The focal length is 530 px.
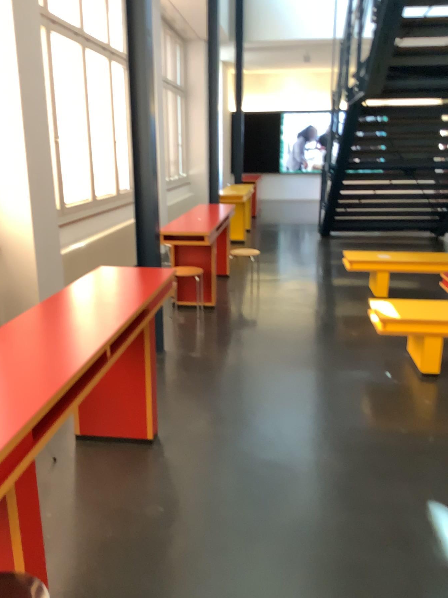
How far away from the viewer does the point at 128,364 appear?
9.53ft

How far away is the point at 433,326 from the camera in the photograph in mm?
3773

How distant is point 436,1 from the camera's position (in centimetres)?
399

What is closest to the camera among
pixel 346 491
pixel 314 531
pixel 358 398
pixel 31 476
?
pixel 31 476

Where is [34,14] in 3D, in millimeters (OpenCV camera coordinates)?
(-1366, -2048, 3719)

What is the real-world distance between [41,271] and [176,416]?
5.51ft

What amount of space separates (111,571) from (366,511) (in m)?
1.16

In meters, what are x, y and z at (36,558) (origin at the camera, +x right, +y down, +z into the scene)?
(-0.55, 0.76, 1.56)

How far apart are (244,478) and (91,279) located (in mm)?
1343

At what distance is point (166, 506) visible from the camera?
97.6 inches

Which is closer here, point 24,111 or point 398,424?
point 398,424

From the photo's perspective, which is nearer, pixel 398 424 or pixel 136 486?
pixel 136 486

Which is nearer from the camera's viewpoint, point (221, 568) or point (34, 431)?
point (34, 431)

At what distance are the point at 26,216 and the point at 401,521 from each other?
10.4 ft

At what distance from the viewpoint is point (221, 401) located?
3.52 m

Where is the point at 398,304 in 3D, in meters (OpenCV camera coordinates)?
(1.39, 0.04, 4.18)

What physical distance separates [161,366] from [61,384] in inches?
91.3

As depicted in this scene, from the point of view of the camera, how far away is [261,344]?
4.52m

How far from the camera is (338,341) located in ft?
14.9

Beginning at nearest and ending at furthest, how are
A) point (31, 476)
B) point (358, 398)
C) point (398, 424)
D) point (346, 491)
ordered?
point (31, 476) → point (346, 491) → point (398, 424) → point (358, 398)

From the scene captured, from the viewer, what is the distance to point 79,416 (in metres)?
2.97

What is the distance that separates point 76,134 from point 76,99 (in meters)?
0.31

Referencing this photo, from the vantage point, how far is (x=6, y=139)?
147 inches
